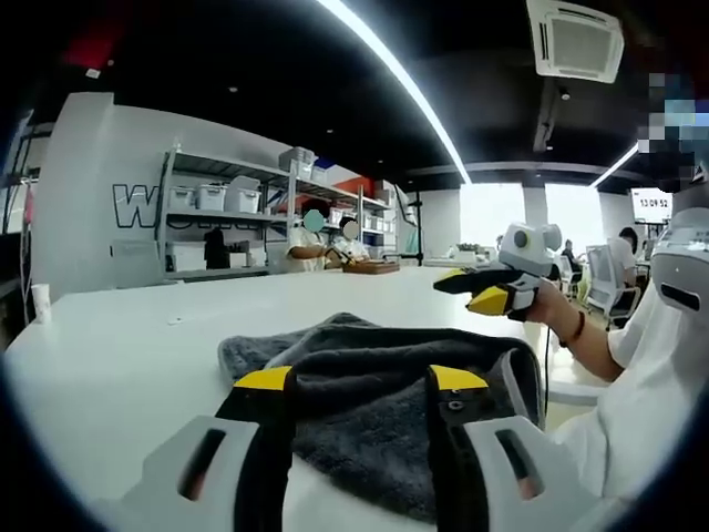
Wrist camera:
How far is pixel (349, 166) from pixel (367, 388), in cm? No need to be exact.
477 cm
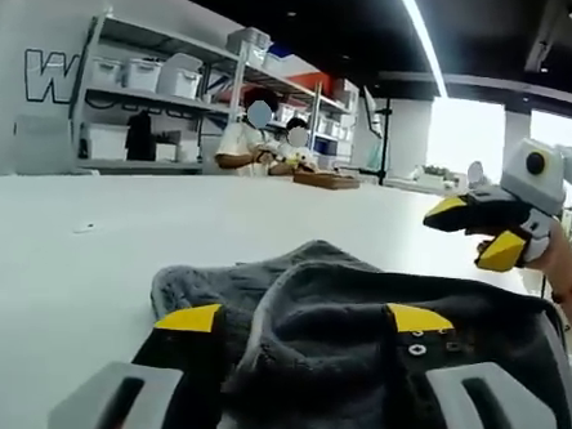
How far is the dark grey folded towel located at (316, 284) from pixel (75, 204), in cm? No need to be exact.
51 cm
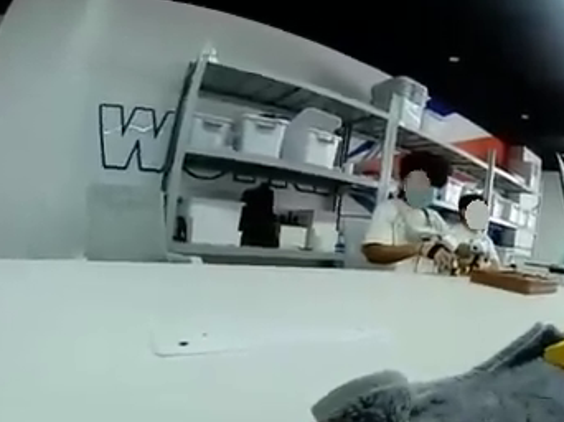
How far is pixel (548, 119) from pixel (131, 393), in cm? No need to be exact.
497 cm
